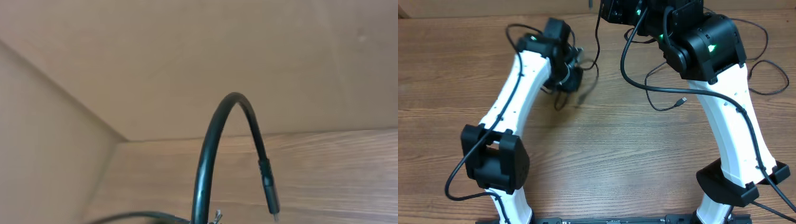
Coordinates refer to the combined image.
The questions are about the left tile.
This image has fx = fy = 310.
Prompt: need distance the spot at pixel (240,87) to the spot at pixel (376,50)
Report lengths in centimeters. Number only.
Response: 23.2

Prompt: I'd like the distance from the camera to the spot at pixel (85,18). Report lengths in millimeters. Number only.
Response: 552

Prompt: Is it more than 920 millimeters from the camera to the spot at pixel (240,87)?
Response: no

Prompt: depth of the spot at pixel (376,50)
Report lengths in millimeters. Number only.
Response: 423

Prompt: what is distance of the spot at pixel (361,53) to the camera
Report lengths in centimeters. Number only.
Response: 43.3

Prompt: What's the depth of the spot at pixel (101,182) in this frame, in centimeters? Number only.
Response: 95.6

